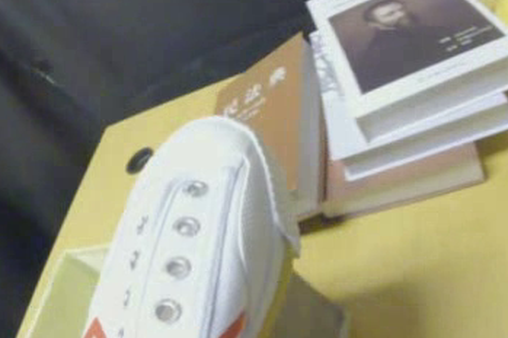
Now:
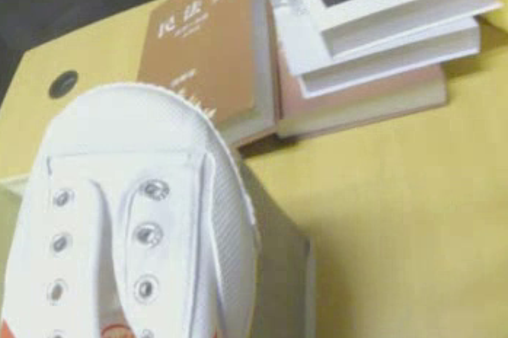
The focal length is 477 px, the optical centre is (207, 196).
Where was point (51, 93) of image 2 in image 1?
[128, 169]
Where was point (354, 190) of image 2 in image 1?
[396, 262]
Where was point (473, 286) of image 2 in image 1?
out of view
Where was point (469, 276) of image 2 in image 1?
out of view
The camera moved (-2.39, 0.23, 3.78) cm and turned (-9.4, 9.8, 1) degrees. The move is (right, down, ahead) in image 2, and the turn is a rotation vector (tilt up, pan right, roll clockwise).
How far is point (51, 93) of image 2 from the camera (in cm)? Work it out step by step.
Match in image 1: (128, 169)
Lens distortion: too large to triangulate
Depth ≈ 63.8 cm
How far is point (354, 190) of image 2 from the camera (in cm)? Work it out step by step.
Match in image 1: (396, 262)
Lens distortion: too large to triangulate
Depth ≈ 37.5 cm
